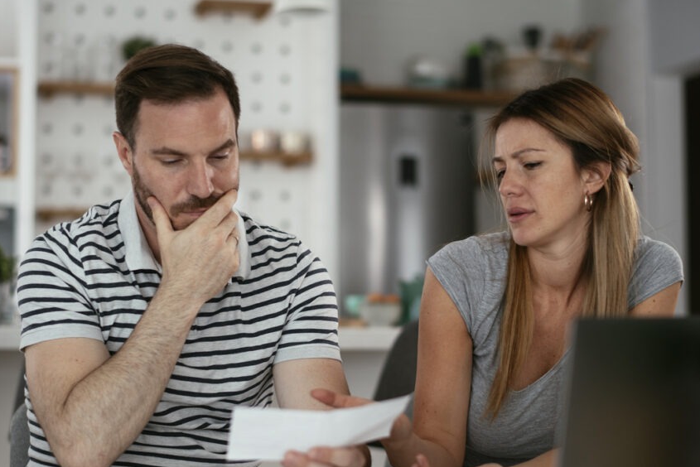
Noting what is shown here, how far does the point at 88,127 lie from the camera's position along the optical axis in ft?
15.7

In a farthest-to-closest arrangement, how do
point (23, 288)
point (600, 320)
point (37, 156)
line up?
point (37, 156) → point (23, 288) → point (600, 320)

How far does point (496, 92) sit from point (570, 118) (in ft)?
12.3

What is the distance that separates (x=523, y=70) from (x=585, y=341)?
4.59 meters

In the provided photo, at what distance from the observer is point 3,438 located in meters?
2.71

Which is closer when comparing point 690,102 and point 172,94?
point 172,94

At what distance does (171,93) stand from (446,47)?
423 centimetres

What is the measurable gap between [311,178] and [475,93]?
1064 millimetres

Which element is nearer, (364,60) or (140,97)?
(140,97)

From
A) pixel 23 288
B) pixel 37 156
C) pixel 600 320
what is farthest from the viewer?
pixel 37 156

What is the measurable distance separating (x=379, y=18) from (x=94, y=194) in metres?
1.92

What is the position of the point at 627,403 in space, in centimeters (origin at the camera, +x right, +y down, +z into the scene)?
(28, 17, 97)

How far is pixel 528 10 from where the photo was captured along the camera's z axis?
18.7 ft

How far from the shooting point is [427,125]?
5.12 meters

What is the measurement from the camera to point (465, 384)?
162 centimetres

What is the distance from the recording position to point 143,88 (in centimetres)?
155

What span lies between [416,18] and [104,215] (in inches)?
164

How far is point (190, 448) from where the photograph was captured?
1.52 m

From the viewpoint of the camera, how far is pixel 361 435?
1137 millimetres

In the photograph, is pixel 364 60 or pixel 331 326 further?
pixel 364 60

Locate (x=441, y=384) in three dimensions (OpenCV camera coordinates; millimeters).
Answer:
(152, 253, 1595)

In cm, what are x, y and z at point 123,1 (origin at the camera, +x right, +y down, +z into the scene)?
(-115, -118, 487)

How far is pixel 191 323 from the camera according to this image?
1495 millimetres
